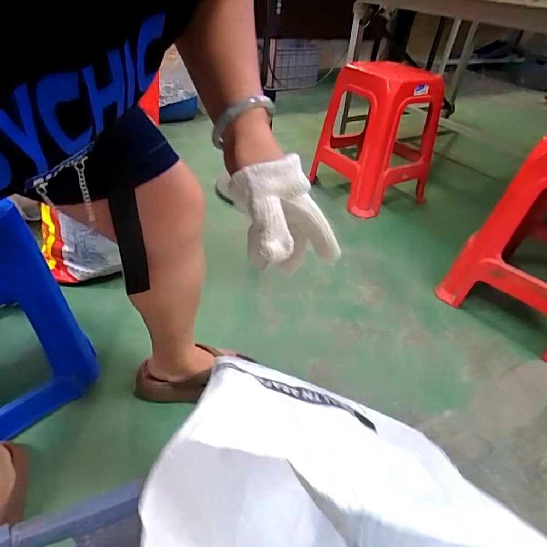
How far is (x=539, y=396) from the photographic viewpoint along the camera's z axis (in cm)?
89.3

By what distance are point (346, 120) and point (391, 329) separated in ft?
4.540

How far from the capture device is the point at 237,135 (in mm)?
342

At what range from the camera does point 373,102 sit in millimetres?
1314

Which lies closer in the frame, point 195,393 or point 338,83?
point 195,393

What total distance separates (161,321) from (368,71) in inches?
46.73

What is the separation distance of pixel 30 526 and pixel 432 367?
2.664ft

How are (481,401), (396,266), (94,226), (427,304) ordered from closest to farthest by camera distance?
(94,226) → (481,401) → (427,304) → (396,266)

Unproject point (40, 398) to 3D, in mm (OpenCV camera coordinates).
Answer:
(-433, 232, 709)

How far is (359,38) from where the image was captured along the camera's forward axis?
1.708m

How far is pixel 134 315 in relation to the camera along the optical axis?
101.5 cm

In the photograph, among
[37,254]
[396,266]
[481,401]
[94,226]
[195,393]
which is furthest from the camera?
[396,266]

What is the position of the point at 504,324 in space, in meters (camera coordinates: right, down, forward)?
(0.625, 0.137, 1.033)

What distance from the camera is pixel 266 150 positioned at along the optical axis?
342 mm

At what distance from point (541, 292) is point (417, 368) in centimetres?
36.5

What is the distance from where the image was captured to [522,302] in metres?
0.981

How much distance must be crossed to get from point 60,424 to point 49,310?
0.778 feet

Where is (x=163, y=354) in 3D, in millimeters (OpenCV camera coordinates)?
(-201, 149, 702)

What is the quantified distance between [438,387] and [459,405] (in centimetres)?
5.8

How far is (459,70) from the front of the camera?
7.177 ft

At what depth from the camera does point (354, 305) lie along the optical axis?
1.076m

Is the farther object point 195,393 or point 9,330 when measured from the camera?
point 9,330

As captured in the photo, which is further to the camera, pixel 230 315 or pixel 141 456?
pixel 230 315
